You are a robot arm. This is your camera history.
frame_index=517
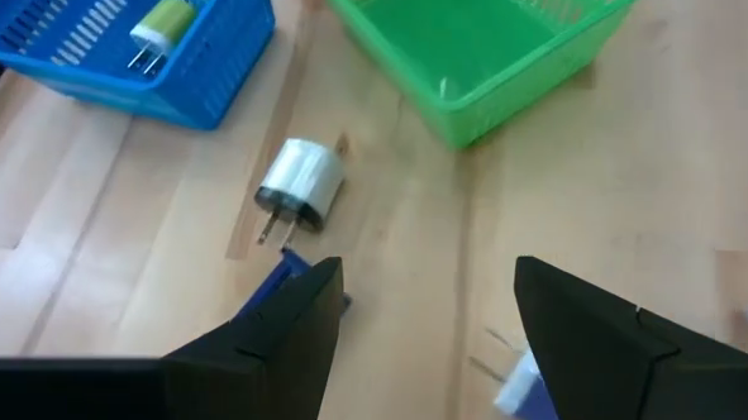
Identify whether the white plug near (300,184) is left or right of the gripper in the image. Left.
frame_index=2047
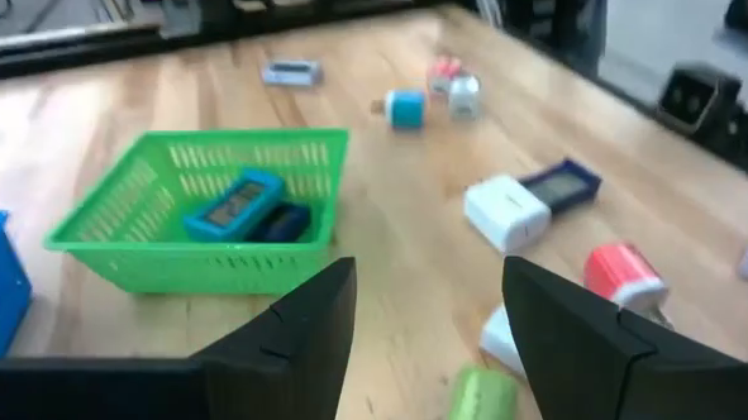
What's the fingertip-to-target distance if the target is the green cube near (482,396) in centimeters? Approx. 9.5 centimetres.
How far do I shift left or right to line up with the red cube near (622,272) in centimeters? Right by 11.1 centimetres.
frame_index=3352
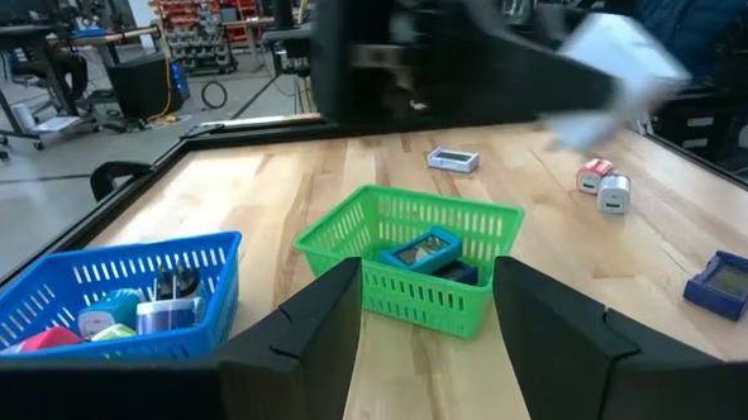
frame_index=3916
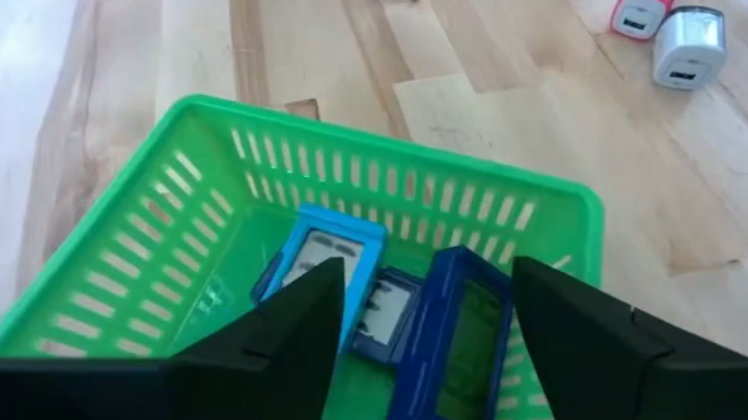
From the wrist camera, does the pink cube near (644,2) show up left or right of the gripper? Right.
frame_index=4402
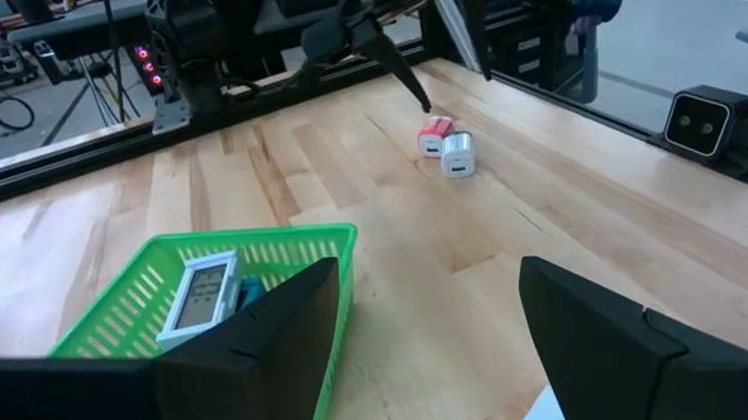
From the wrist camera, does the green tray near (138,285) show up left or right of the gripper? Left.
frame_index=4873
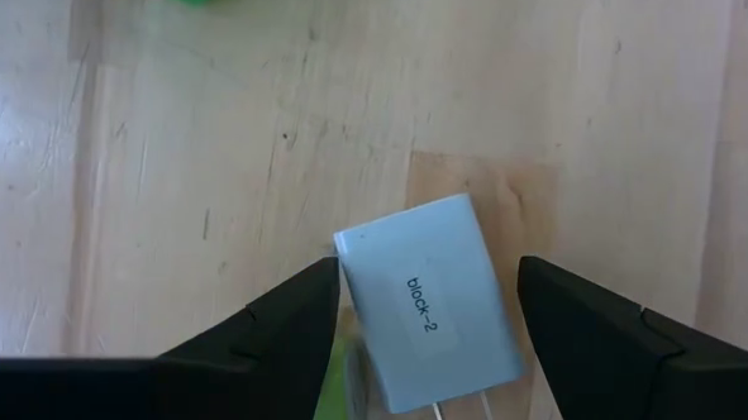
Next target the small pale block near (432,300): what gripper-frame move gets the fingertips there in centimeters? Left by 0.1 centimetres, then down by 0.2 centimetres, then back by 1.1 centimetres.
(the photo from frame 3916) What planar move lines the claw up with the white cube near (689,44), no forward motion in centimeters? Right by 14.2 centimetres, then up by 5.9 centimetres.
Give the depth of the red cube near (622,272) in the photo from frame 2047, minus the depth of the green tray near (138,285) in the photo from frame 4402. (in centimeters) -4.2 centimetres.
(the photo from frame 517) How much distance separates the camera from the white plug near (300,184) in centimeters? Approx. 18.0 centimetres.
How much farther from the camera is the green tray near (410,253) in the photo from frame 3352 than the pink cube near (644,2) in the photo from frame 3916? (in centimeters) 9.9 centimetres.
